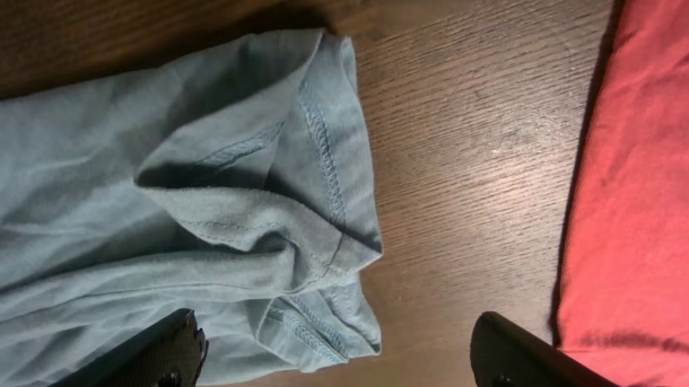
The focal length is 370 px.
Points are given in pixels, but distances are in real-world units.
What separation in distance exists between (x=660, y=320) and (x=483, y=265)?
0.13 metres

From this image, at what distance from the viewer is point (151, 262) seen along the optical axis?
5.85 inches

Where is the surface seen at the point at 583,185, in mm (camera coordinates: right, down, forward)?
(107, -4, 166)

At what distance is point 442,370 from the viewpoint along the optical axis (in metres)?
0.24

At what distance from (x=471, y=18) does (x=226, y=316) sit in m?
0.17

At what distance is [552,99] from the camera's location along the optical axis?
5.76 inches

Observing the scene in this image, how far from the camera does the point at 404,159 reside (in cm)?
15.6

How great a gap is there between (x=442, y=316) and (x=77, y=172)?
192 millimetres

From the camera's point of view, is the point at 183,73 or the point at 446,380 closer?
the point at 183,73

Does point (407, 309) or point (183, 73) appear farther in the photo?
point (407, 309)

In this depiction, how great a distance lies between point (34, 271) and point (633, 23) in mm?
252

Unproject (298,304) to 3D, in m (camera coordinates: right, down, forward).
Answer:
(-0.022, 0.052, 0.172)

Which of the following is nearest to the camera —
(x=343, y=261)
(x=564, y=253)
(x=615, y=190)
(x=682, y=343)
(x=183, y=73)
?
(x=183, y=73)

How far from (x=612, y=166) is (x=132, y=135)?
0.20m

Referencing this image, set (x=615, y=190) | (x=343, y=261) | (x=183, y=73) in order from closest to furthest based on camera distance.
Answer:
(x=183, y=73) → (x=343, y=261) → (x=615, y=190)

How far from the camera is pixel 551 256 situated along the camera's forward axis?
0.19 meters

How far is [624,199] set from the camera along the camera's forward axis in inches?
6.80

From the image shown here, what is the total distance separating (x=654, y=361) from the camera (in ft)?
0.80

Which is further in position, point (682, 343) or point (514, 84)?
point (682, 343)

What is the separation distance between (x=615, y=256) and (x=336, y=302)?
0.15m

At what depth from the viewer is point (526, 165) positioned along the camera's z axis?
0.530 ft

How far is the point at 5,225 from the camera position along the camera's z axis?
142mm

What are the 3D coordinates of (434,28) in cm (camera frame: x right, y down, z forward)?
(3.2, -5.8, 12.9)
